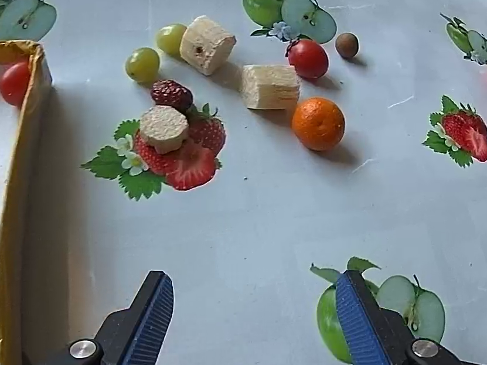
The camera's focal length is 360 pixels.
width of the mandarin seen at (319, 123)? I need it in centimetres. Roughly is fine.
I'd put it at 4cm.

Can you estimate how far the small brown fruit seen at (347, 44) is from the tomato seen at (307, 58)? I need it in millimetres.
Roughly 53mm in a straight line.

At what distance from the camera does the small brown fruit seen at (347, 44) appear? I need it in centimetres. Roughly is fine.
It's roughly 29cm from the lens.

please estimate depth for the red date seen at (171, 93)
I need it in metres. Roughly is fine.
The red date seen at (171, 93) sits about 0.23m away.

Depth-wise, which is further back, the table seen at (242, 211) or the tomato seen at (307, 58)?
I'd go with the tomato.

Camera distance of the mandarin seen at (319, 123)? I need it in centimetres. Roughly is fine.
Looks like 23cm.

